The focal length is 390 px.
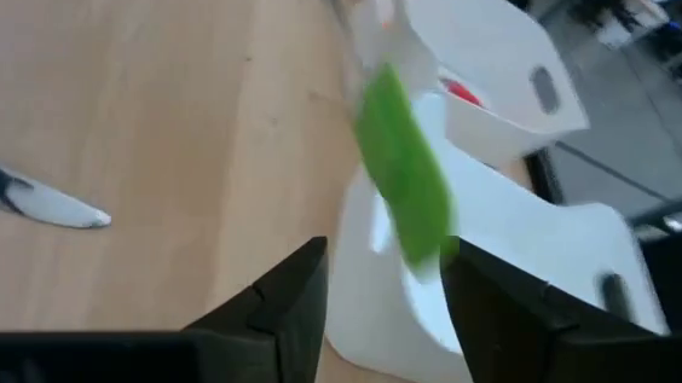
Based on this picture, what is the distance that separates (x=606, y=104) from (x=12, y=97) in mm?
4259

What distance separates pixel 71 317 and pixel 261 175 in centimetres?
11.5

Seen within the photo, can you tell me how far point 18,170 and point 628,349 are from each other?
21.5 cm

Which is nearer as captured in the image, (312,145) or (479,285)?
(479,285)

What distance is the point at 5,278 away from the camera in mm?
153

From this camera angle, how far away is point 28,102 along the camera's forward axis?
0.184 meters

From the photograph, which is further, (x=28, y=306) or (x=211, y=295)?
(x=211, y=295)

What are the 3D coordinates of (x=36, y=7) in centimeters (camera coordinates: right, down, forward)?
(-16.2, -9.8, 20.7)

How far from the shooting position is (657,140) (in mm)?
3800

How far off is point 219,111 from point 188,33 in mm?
61

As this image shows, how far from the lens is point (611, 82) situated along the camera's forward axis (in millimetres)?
3871

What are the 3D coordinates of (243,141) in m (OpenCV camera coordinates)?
(-0.059, -0.030, 0.239)

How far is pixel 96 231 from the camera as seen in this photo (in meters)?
0.176

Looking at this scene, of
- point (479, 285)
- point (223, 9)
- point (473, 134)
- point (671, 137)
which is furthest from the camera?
point (671, 137)

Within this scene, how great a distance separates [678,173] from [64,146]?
480.0 cm

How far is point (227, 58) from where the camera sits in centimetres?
26.2

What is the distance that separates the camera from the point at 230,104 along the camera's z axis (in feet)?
0.808

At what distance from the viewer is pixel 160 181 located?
0.201 meters

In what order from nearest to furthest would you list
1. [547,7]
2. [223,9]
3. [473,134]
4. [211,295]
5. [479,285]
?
1. [479,285]
2. [211,295]
3. [223,9]
4. [473,134]
5. [547,7]

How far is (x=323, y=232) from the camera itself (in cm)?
24.0

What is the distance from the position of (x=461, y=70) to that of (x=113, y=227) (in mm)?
365

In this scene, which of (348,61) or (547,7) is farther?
(547,7)

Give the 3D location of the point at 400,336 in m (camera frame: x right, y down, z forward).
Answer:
(0.025, 0.062, 0.167)
